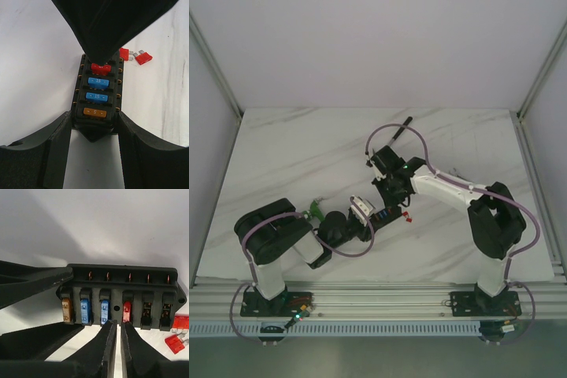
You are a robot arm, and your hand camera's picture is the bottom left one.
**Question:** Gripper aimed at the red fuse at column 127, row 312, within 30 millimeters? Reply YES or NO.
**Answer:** YES

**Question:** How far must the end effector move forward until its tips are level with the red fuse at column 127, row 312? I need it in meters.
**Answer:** 0.019 meters

